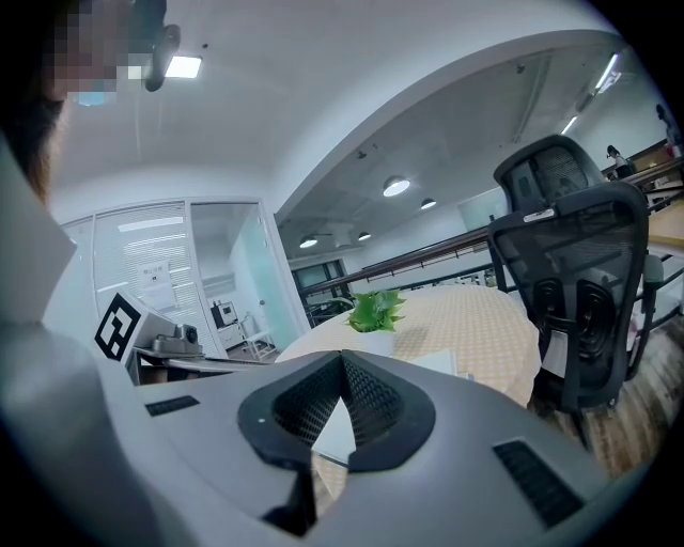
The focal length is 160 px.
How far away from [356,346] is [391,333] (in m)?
0.18

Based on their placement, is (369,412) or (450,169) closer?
(369,412)

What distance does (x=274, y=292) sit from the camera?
7.033 feet

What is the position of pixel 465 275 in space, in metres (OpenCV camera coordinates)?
(0.837, 0.021, 0.923)

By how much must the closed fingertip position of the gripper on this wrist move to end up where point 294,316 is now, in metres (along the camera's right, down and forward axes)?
(-0.577, 0.514, 1.852)

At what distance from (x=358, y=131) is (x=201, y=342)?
2.42 metres

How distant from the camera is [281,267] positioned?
2006 millimetres

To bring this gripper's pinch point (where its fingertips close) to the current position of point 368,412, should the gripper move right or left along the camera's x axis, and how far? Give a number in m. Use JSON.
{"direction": "right", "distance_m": 0.022}

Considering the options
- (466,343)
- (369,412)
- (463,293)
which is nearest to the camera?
(369,412)

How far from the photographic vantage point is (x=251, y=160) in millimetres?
1954

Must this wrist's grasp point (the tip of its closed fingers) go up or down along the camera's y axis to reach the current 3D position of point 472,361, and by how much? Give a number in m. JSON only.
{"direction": "down", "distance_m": 0.136}

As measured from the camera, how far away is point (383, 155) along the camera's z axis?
291.3 centimetres

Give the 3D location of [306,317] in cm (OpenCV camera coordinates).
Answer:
(-45.4, 60.6, 206.1)

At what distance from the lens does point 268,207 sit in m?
2.06

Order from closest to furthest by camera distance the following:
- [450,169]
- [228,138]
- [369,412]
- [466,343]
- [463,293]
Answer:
1. [369,412]
2. [466,343]
3. [463,293]
4. [228,138]
5. [450,169]

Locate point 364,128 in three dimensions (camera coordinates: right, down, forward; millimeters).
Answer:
(213, -1250, 1122)

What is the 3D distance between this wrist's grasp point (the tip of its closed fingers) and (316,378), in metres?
0.03

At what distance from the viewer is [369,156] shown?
113.14 inches

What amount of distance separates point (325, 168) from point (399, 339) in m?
1.73

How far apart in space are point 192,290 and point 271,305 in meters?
1.16

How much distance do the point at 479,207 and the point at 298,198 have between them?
5.29m

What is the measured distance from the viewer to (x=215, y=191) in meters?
1.57

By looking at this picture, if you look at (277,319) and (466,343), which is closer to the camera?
(466,343)

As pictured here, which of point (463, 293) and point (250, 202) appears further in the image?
point (250, 202)

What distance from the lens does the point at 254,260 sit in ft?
7.89

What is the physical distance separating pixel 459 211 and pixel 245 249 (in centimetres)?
585.6

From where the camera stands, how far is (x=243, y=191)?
183.0 centimetres
